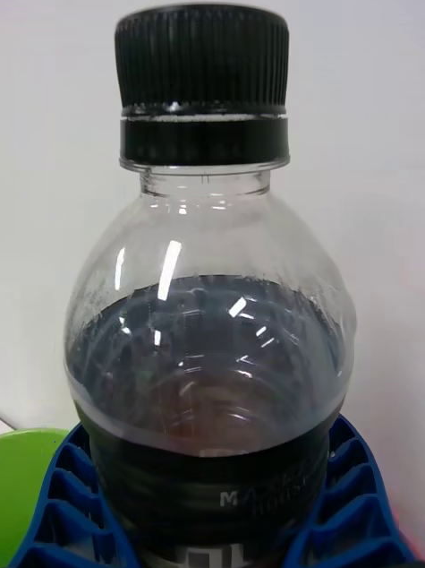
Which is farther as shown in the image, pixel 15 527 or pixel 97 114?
pixel 15 527

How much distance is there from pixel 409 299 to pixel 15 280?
363 millimetres

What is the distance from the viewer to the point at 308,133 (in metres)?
0.190

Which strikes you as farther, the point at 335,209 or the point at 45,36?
the point at 45,36

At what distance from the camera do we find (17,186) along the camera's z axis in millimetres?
314

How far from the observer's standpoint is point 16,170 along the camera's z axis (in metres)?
0.307

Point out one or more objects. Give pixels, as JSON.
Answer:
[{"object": "PET bottle", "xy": [208, 357]}]

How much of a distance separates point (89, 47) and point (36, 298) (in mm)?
242

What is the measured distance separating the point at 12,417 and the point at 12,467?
9.04 inches

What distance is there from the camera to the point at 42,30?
0.242 meters

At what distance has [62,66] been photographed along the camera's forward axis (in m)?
0.244

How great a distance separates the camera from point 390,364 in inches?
8.30

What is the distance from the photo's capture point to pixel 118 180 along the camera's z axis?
25.4 cm

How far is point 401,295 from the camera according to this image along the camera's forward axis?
0.196m

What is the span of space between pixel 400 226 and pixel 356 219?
0.073 ft

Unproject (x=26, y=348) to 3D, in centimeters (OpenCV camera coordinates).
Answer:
(-22.2, 7.7, 41.3)

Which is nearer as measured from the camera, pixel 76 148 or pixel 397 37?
pixel 397 37

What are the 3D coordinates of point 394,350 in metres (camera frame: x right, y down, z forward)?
(0.107, 0.039, 0.207)
